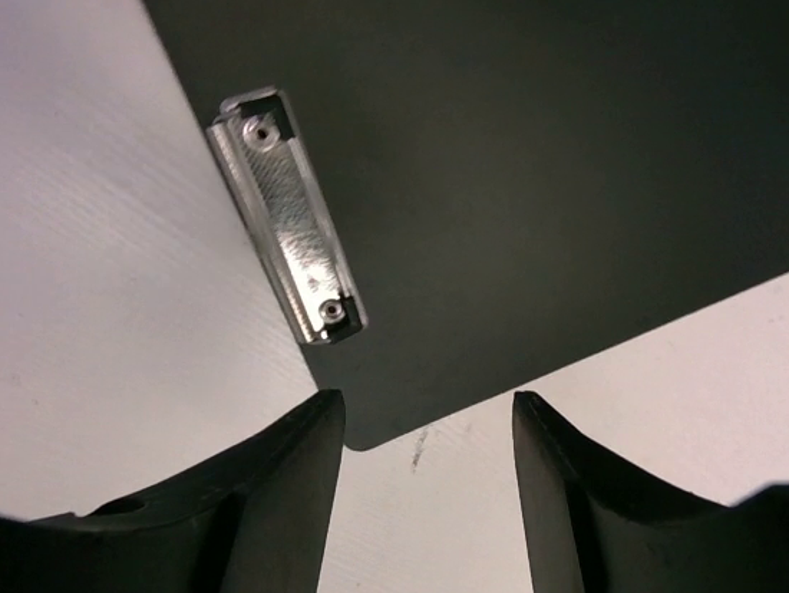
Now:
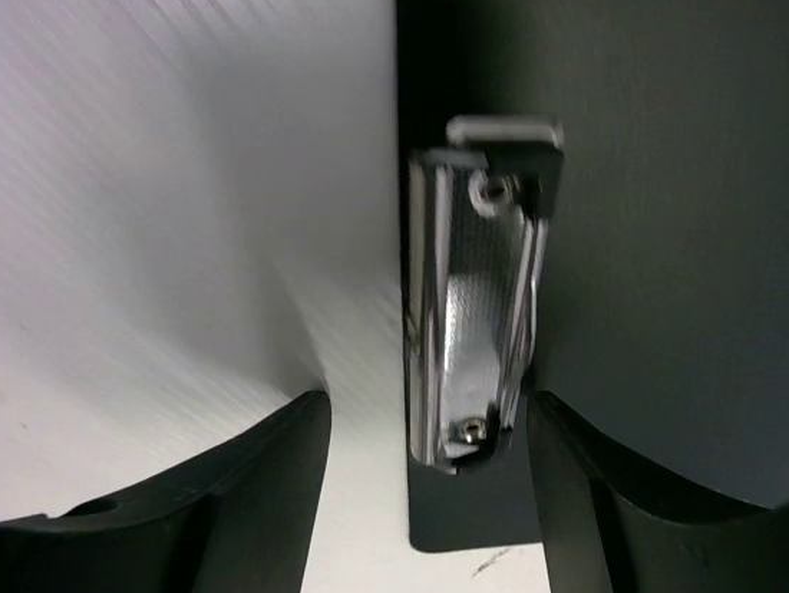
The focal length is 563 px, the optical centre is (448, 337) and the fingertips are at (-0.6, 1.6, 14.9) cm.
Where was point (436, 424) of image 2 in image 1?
[304, 312]
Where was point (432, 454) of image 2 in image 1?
[310, 335]
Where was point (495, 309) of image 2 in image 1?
[303, 215]
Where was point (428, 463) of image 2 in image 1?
[308, 341]
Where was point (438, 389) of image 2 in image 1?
[294, 286]
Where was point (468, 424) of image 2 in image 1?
[326, 306]
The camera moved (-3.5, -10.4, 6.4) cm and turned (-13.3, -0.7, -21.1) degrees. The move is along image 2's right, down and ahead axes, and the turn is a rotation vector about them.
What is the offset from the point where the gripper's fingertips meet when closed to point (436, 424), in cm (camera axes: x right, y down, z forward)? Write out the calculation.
Match in image 1: (304, 312)
Lens distortion: small
Without the rotation = (304, 312) rotated by (13.3, 0.7, 21.1) degrees = (348, 128)
Disparity in y = 128 - 424 = -296 px
Pixels from centre = 128 - 337 = -209 px
Depth = (focal length * move down - pixels from centre * move ahead) / disparity = (563 * (-10.4) - (-209) * 6.4) / (-296) = (-5855.2 - (-1337.6)) / (-296) = -4517.6 / (-296) = 15.3 cm
Right of the camera = (x - centre x) * depth / focal length = (436 - 448) * 15.3 / 563 = -0.3 cm
Down from the camera = (y - centre y) * depth / focal length = (424 - 337) * 15.3 / 563 = 2.4 cm
Offset = (right, down, depth) - fingertips = (-0.3, 2.4, 15.3) - (-0.6, 1.6, 14.9) = (0.3, 0.8, 0.4) cm
Between the fingers? yes
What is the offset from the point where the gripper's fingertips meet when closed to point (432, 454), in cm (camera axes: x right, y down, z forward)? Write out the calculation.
Match in image 1: (310, 335)
Lens distortion: small
Without the rotation = (310, 335) rotated by (13.3, 0.7, 21.1) degrees = (347, 154)
Disparity in y = 154 - 454 = -300 px
Pixels from centre = 154 - 337 = -183 px
Depth = (focal length * move down - pixels from centre * move ahead) / disparity = (563 * (-10.4) - (-183) * 6.4) / (-300) = (-5855.2 - (-1171.2)) / (-300) = -4684 / (-300) = 15.6 cm
Right of the camera = (x - centre x) * depth / focal length = (432 - 448) * 15.6 / 563 = -0.4 cm
Down from the camera = (y - centre y) * depth / focal length = (454 - 337) * 15.6 / 563 = 3.2 cm
Offset = (right, down, depth) - fingertips = (-0.4, 3.2, 15.6) - (-0.6, 1.6, 14.9) = (0.2, 1.6, 0.7) cm
Between the fingers? maybe
